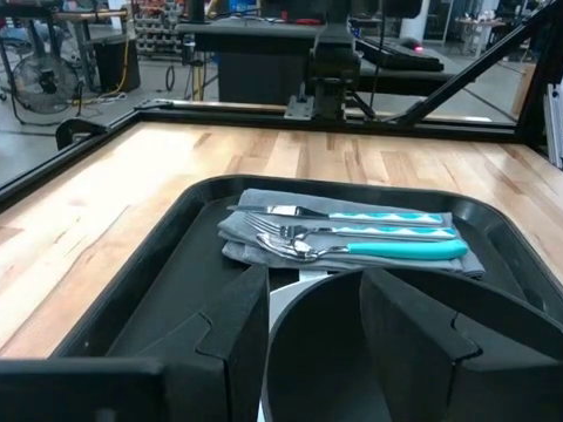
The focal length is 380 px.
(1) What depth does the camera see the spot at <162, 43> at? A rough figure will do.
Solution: I'd estimate 198 in.
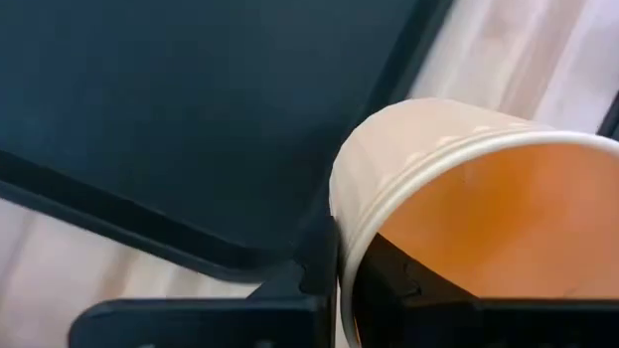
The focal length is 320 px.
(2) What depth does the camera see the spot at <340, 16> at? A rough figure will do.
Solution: I'd estimate 10 in.
